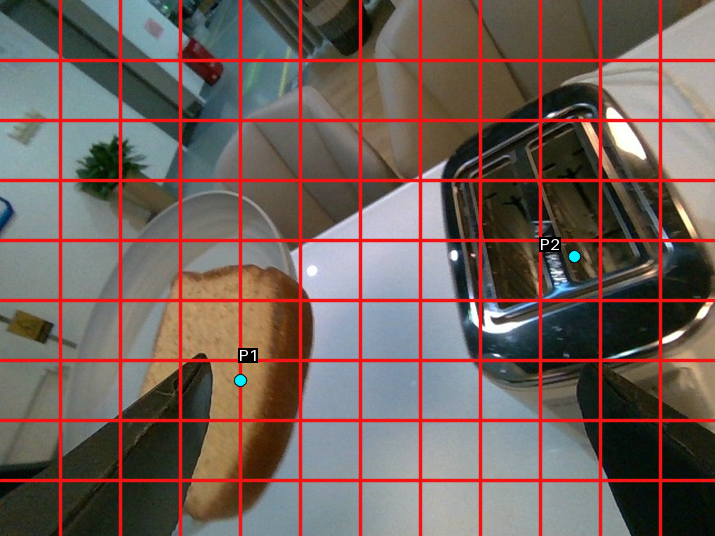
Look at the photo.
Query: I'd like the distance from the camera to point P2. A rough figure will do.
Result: About 30 centimeters
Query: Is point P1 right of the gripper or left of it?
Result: Left
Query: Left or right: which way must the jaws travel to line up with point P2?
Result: Right
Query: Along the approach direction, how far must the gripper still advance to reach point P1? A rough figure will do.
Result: About 6 centimeters
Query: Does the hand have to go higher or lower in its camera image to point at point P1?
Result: Down
